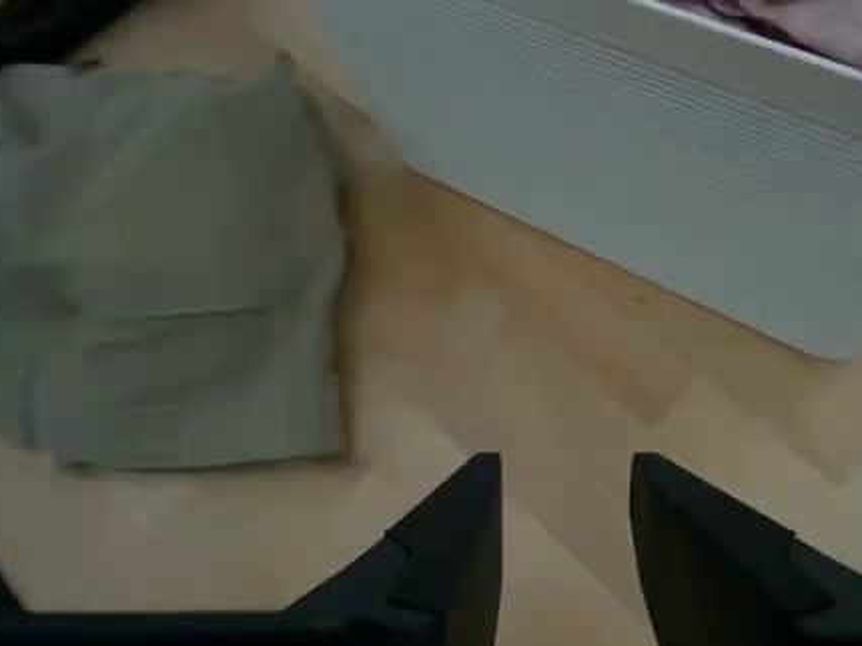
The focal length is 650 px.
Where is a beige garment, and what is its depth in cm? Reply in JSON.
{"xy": [121, 261], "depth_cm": 33.9}
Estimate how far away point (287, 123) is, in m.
0.378
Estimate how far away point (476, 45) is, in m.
0.280
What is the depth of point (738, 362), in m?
0.394
